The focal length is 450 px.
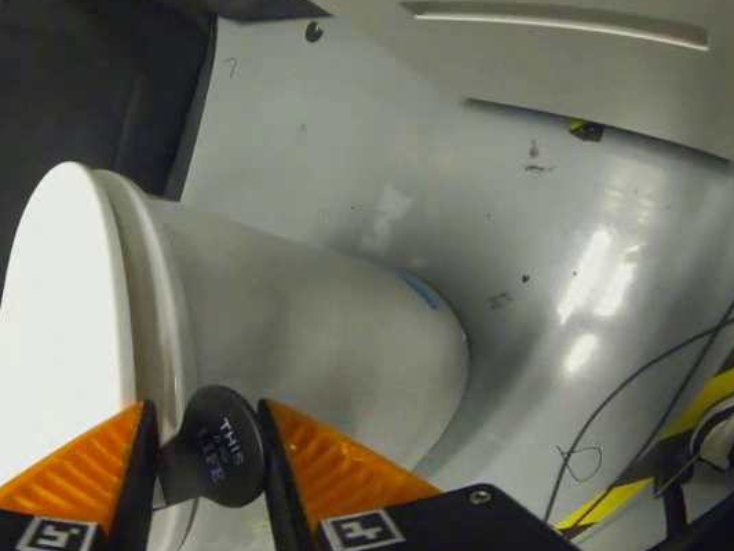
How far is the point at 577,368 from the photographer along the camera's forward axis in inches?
17.72

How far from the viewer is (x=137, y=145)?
3.001 ft

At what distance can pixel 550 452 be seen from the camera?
0.457m

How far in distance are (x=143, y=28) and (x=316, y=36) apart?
479 millimetres

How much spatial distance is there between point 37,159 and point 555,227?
985 millimetres

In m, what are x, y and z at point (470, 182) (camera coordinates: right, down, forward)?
(0.132, -0.124, 0.541)

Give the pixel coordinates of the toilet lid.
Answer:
[53, 325]

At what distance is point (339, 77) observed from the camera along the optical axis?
67.0 cm

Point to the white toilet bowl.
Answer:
(321,339)

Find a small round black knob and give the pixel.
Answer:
(225,446)

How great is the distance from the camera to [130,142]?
0.899m

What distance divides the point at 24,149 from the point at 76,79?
0.222 meters

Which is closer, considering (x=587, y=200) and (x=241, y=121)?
(x=587, y=200)

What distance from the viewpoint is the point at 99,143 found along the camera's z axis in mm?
847

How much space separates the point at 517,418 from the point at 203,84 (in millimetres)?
1050

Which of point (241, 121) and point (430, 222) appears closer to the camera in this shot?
point (430, 222)

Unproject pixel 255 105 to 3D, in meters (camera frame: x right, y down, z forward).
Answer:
(-0.207, -0.388, 0.818)

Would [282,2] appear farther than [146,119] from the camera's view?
No

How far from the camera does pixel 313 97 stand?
712 mm

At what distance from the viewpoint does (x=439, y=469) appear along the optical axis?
0.553 metres

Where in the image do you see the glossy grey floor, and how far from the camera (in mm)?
[555, 229], 472 mm
